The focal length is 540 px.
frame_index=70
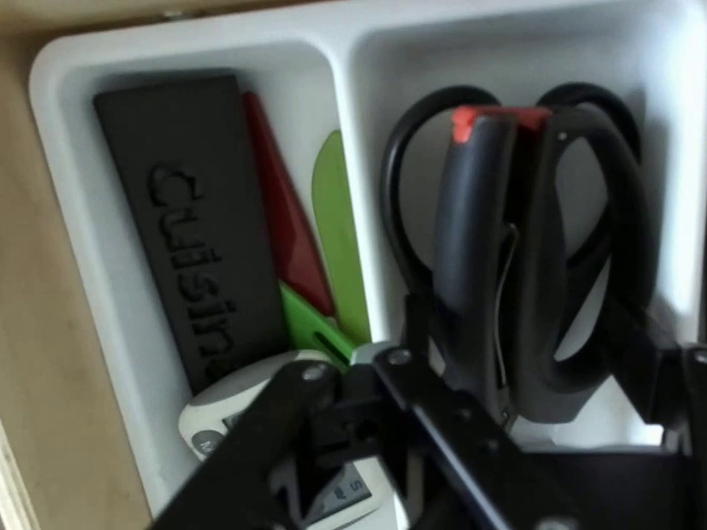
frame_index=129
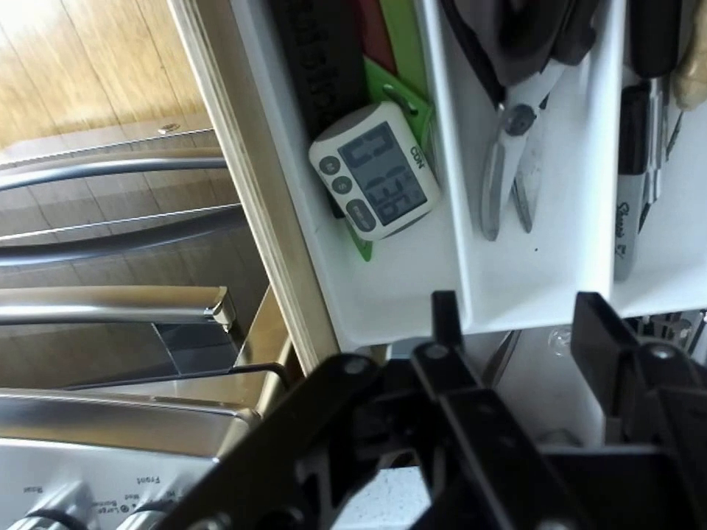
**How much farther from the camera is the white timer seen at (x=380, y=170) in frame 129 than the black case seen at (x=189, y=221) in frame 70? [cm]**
15.3 centimeters

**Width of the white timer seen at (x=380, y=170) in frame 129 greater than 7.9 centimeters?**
no

